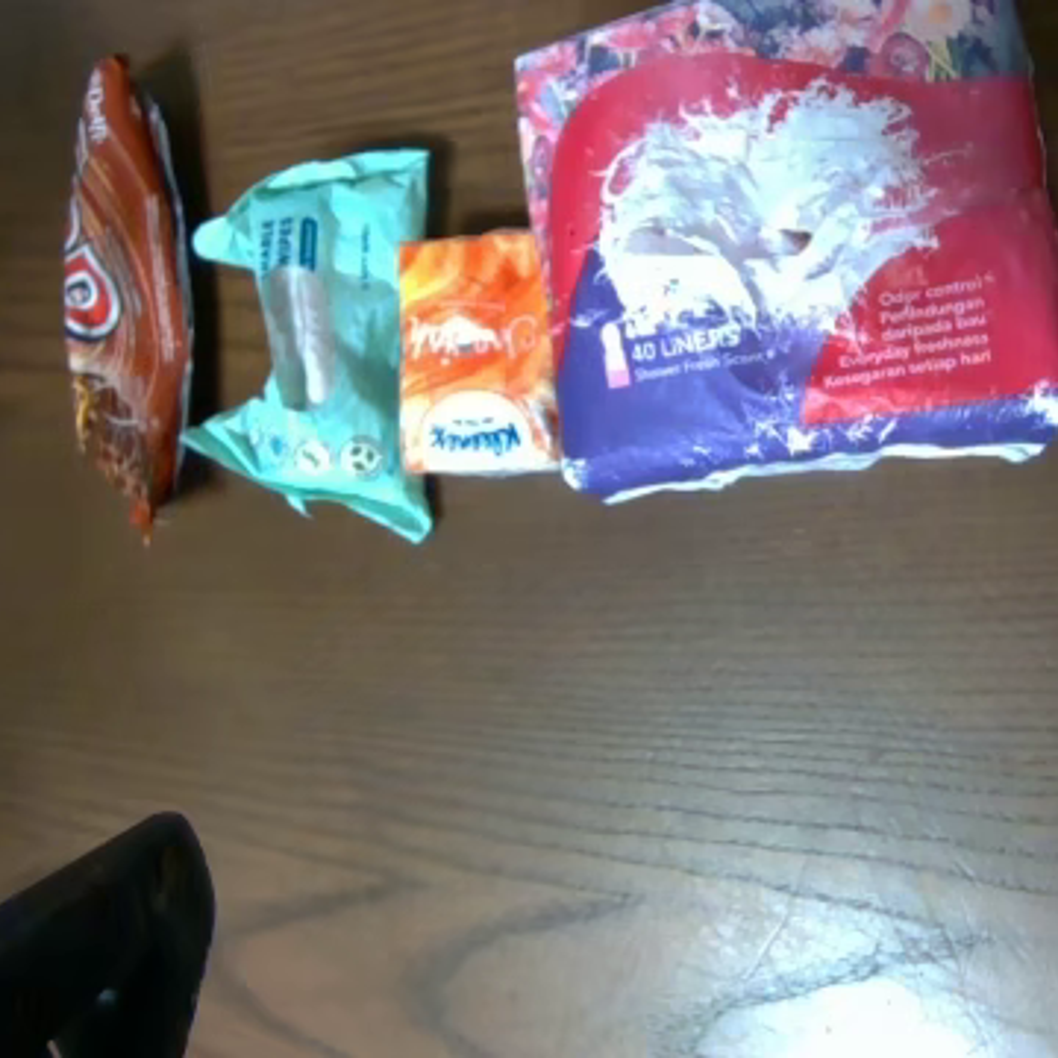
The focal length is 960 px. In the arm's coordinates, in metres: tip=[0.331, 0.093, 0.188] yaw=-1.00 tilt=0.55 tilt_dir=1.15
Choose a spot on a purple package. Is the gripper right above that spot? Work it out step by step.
Purple package: pixel (783, 148)
Going straight down, the gripper lands at: (876, 660)
Error right in the picture ~ -0.015 m
Error up in the picture ~ 0.128 m
Picture right, in the arm's axes = (cos(yaw), sin(yaw)) = (cos(-1.00), sin(-1.00)) = (0.540, -0.841)
Picture up, in the arm's axes = (-sin(yaw), cos(yaw)) = (0.841, 0.540)
Move = error right * picture right + error up * picture up = -0.015 * (0.540, -0.841) + 0.128 * (0.841, 0.540) = (0.100, 0.082) m
Goal = tip + move = (0.331, 0.093) + (0.100, 0.082) = (0.431, 0.175) m
Distance to move = sqrt(0.100**2 + 0.082**2) = 0.129 m
Lined up (within 0.02 m)? 0.129 >= 0.02, so no
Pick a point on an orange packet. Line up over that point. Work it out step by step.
Orange packet: pixel (477, 339)
Going straight down, the gripper lands at: (876, 660)
Error right in the picture ~ -0.113 m
Error up in the picture ~ 0.095 m
Picture right, in the arm's axes = (cos(yaw), sin(yaw)) = (cos(-1.00), sin(-1.00)) = (0.540, -0.841)
Picture up, in the arm's axes = (-sin(yaw), cos(yaw)) = (0.841, 0.540)
Move = error right * picture right + error up * picture up = -0.113 * (0.540, -0.841) + 0.095 * (0.841, 0.540) = (0.019, 0.146) m
Goal = tip + move = (0.331, 0.093) + (0.019, 0.146) = (0.350, 0.239) m
Distance to move = sqrt(0.019**2 + 0.146**2) = 0.147 m
Lined up already (within 0.02 m)? 0.147 >= 0.02, so no
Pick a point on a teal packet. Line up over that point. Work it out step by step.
Teal packet: pixel (312, 230)
Going straight down, the gripper lands at: (876, 660)
Error right in the picture ~ -0.168 m
Error up in the picture ~ 0.132 m
Picture right, in the arm's axes = (cos(yaw), sin(yaw)) = (cos(-1.00), sin(-1.00)) = (0.540, -0.841)
Picture up, in the arm's axes = (-sin(yaw), cos(yaw)) = (0.841, 0.540)
Move = error right * picture right + error up * picture up = -0.168 * (0.540, -0.841) + 0.132 * (0.841, 0.540) = (0.020, 0.213) m
Goal = tip + move = (0.331, 0.093) + (0.020, 0.213) = (0.351, 0.306) m
Distance to move = sqrt(0.020**2 + 0.213**2) = 0.214 m
Lined up already (within 0.02 m)? 0.214 >= 0.02, so no
